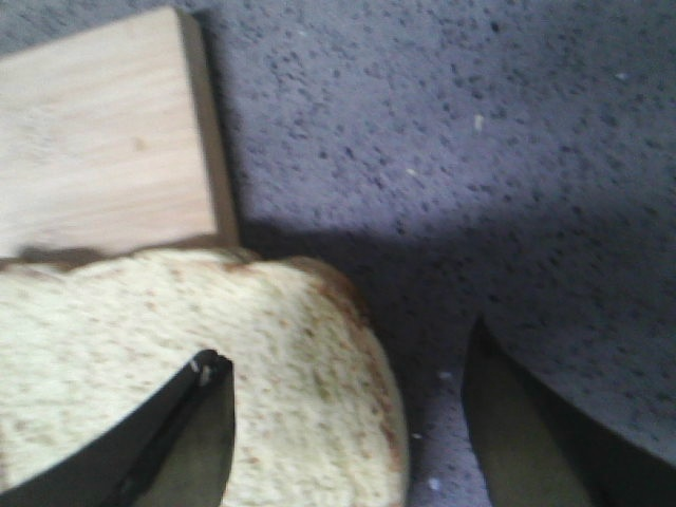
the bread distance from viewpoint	17 cm
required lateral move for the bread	left
